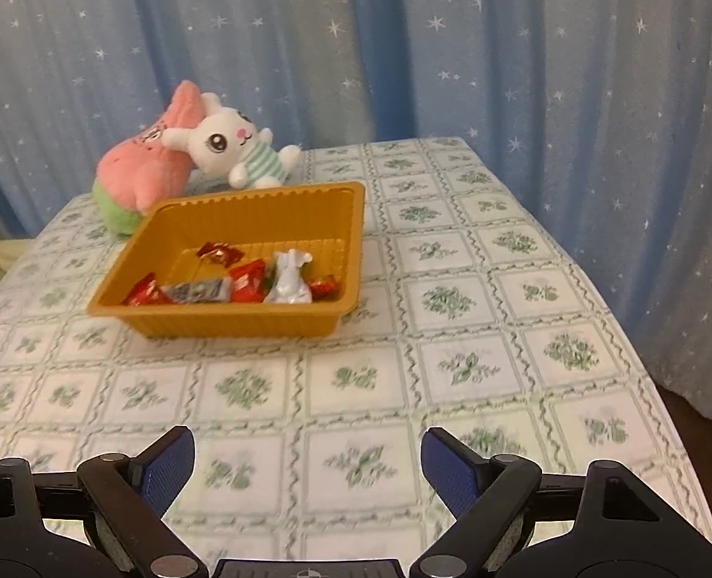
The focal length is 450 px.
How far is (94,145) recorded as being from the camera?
96.4cm

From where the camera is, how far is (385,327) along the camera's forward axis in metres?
0.436

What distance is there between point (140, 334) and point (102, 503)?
0.433 metres

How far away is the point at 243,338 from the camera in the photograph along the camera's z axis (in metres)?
0.440

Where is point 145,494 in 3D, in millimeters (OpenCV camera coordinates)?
(-45, 44, 84)

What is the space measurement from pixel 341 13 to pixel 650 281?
0.896 m

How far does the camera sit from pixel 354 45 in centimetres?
70.0

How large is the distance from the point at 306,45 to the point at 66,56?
1.945 ft

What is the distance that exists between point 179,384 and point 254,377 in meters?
0.074

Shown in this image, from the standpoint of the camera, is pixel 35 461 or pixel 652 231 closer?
pixel 35 461

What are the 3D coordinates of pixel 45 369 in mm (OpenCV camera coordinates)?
(-348, 86, 427)

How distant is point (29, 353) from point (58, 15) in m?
0.822

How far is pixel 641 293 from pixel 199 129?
3.286 feet

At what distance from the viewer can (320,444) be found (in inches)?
13.38

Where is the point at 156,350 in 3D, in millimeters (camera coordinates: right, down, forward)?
(-205, 62, 438)

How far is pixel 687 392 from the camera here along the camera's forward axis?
3.620ft

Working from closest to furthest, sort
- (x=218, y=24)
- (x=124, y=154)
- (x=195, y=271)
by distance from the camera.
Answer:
(x=195, y=271), (x=124, y=154), (x=218, y=24)

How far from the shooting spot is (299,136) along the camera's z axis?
2.947 feet

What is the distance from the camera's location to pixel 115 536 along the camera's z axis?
58 millimetres

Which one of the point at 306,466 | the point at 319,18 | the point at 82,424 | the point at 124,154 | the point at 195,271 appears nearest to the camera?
the point at 306,466

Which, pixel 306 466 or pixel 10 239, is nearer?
pixel 306 466

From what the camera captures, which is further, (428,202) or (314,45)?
(314,45)

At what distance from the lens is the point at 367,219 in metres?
0.593
